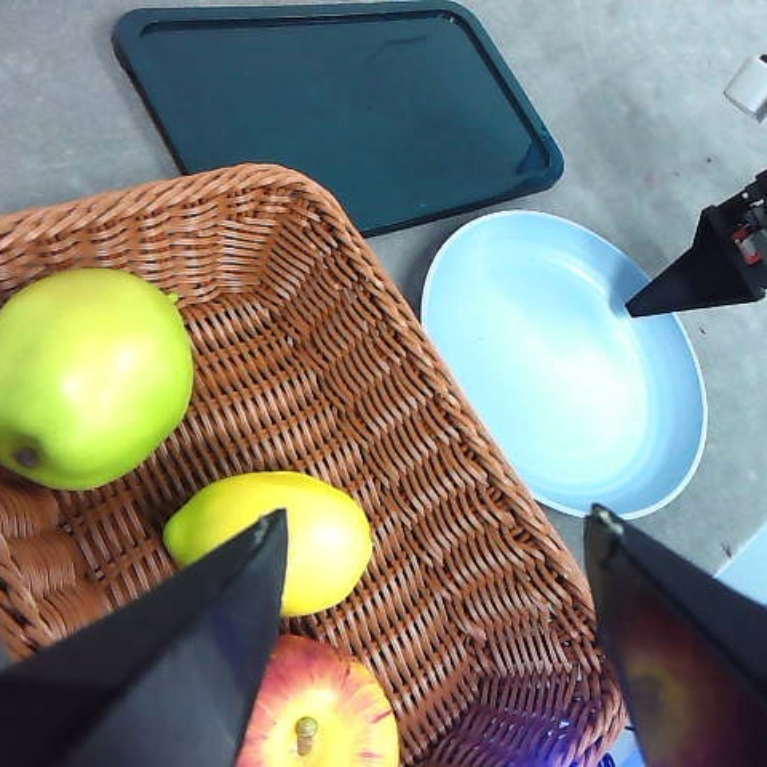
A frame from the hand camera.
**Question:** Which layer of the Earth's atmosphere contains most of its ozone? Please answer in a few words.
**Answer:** The stratosphere.

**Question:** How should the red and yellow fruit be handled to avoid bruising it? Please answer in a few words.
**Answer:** Grip it gently and evenly.

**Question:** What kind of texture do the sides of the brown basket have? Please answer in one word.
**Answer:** Woven

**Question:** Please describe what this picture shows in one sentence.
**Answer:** A brown wicker basket holding several pieces of fruit sits on a grey surface beside a light blue round dish and a dark rectangular tray, with dark gripper fingers visible at the edges.

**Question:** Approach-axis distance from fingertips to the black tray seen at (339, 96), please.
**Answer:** About 38.4cm.

